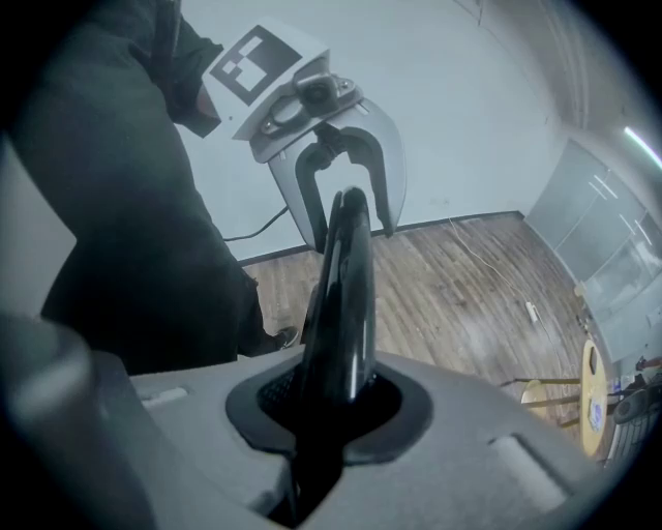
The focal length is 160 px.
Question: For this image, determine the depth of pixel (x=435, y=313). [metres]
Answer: 1.037 metres from the camera.

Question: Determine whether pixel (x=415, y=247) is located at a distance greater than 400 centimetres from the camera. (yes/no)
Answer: No

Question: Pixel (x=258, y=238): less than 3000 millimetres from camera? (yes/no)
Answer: Yes

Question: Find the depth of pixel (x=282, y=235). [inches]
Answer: 45.9 inches from the camera.

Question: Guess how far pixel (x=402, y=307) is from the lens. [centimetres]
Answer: Pixel (x=402, y=307) sits about 106.6 centimetres away.

